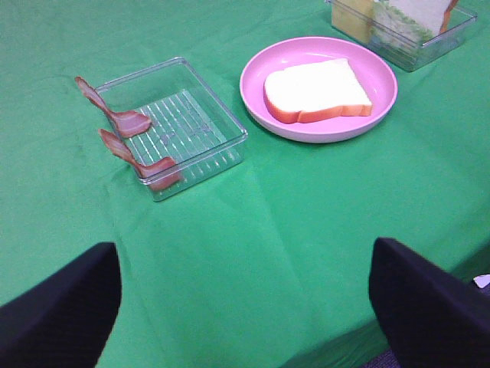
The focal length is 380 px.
hey, in this photo is the top bread slice at (311, 92) on the left or right side of the bacon strip at (132, 123)? Format: JSON
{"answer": "right"}

Quick check: is the top bread slice at (311, 92) too wide for fingers that open to 9 centimeters? Format: JSON
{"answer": true}

